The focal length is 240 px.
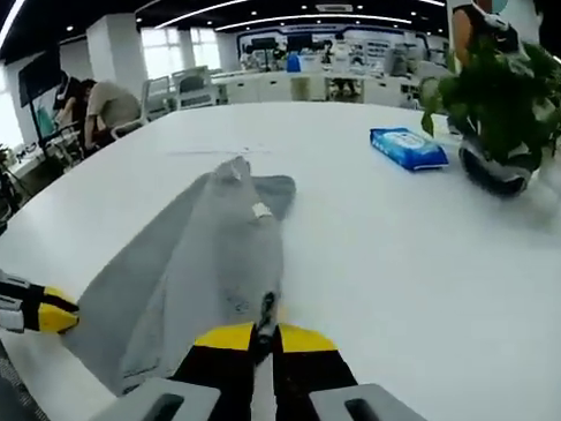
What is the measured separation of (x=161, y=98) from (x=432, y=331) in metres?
3.12

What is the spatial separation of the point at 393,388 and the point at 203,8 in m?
6.03

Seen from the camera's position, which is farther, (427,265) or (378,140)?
(378,140)

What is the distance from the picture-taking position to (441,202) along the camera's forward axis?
322 millimetres

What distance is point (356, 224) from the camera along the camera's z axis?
29.7 centimetres

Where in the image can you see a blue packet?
(409, 148)

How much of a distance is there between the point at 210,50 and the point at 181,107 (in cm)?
417.1

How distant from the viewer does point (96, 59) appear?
2.61 meters

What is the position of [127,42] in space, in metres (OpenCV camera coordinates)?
(-2.542, -2.914, 2.798)

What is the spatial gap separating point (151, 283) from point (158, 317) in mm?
56

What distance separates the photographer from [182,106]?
8.228ft

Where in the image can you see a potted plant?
(498, 105)

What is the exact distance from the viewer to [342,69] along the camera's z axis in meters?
2.72

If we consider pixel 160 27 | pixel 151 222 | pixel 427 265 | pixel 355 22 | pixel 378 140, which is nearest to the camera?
pixel 427 265

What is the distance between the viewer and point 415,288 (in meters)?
0.21

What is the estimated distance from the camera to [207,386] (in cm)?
5.6

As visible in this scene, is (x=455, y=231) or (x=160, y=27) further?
(x=160, y=27)

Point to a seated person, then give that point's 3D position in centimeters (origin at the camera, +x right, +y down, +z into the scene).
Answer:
(106, 105), at (-145.4, -90.2, 153.5)

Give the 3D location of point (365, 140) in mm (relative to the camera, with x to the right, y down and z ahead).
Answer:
(208, -168, 548)

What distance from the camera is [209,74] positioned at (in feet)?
7.88
